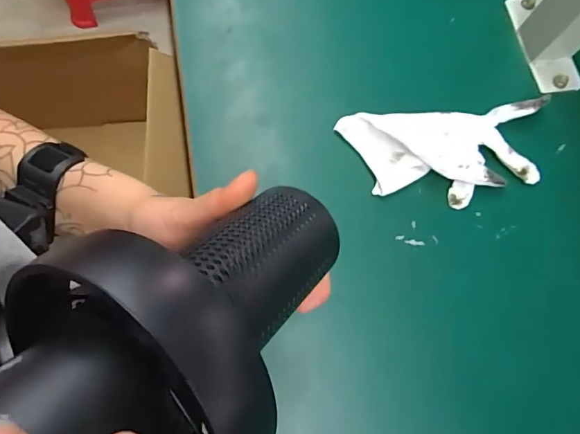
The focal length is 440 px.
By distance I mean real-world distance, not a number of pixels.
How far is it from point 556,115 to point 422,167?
0.420ft

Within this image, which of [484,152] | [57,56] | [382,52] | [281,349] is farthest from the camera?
[57,56]

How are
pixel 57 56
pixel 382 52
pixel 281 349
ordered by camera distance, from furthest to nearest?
1. pixel 57 56
2. pixel 281 349
3. pixel 382 52

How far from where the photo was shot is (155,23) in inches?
48.78

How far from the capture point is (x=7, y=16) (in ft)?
4.006

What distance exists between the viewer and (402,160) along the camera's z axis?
1.203 ft

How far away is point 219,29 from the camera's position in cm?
39.8

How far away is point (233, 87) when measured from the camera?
1.272 feet

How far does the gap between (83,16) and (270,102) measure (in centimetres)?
107.5

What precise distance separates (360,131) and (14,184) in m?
0.269

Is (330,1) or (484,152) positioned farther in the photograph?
(330,1)

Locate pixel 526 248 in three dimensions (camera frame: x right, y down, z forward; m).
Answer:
(0.211, 0.027, 0.417)

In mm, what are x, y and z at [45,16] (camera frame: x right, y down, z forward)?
(-710, -582, 1217)

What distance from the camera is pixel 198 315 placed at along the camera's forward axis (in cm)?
14.2

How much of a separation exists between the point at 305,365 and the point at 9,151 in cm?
40.4

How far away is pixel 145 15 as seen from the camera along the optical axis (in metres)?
1.228

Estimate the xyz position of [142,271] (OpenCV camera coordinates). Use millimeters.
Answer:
(-45, 17, 133)

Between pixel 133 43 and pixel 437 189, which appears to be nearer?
pixel 437 189

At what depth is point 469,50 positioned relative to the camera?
1.376 feet

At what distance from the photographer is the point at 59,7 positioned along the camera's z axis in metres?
1.224

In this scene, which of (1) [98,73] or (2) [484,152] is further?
(1) [98,73]

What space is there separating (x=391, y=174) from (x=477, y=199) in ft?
0.231

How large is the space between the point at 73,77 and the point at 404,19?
0.743m
